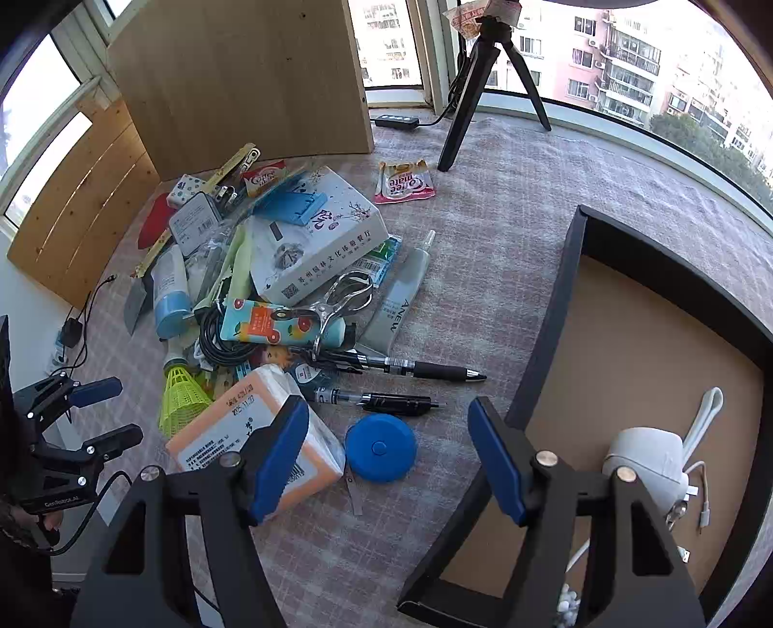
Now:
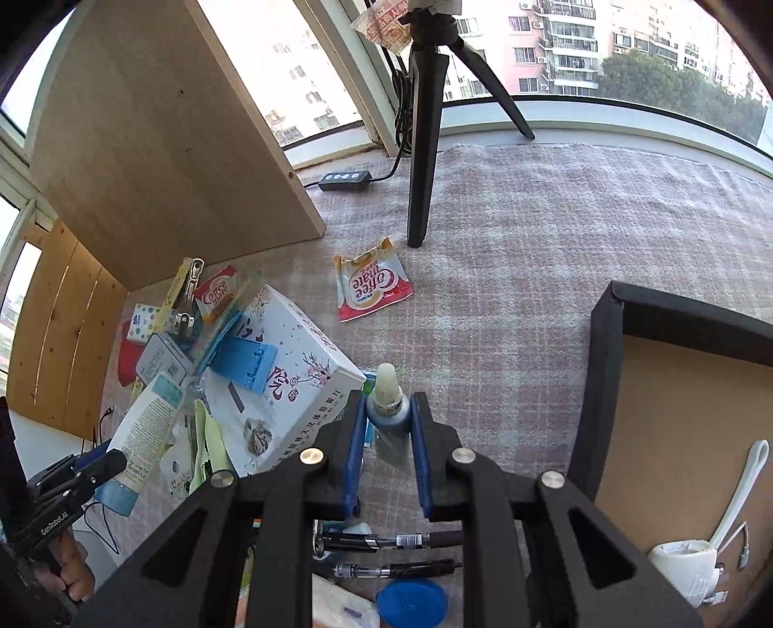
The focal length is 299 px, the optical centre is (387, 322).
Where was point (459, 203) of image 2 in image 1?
[482, 153]
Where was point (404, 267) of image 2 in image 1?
[432, 179]
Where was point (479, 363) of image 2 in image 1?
[476, 246]
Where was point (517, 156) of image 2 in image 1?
[533, 137]
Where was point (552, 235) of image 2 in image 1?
[546, 187]
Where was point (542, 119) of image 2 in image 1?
[560, 119]
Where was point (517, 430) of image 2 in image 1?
[498, 296]
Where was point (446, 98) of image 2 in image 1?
[492, 86]
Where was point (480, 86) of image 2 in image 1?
[520, 84]
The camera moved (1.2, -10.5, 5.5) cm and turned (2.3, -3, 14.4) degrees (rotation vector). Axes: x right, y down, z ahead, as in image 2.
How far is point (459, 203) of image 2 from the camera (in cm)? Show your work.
Same point in image 1: (482, 153)
Lens distortion: too large to triangulate
Estimated depth ≈ 24.9 cm
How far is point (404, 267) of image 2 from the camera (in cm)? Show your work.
Same point in image 1: (432, 179)
Lens distortion: too large to triangulate
Estimated depth ≈ 24.0 cm
